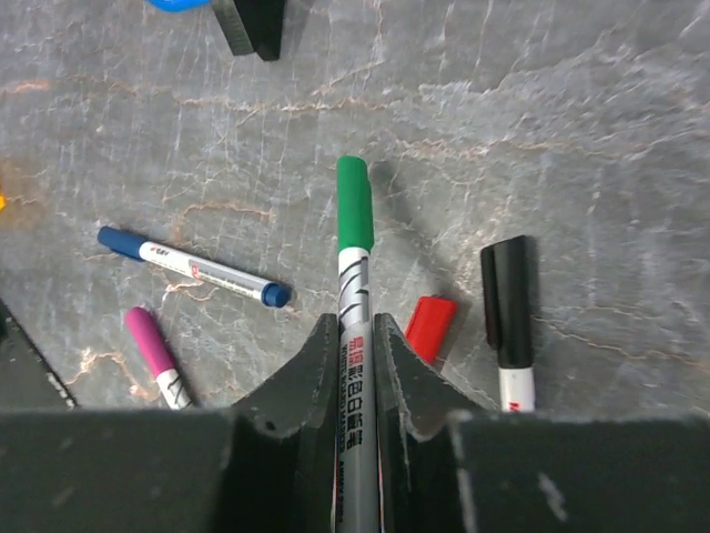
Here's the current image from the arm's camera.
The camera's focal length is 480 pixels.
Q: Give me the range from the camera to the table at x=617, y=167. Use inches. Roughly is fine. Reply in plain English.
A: Measured from the camera, the table at x=617, y=167 is 6 inches away.
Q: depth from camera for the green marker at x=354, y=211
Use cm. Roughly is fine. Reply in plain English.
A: The distance from the camera to the green marker at x=354, y=211 is 16 centimeters.
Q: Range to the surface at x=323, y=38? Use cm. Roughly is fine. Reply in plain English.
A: Along the camera's viewing axis, the surface at x=323, y=38 is 20 centimeters out.
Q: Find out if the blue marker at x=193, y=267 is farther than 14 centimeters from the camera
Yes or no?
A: Yes
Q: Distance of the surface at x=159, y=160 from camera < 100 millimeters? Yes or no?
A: No
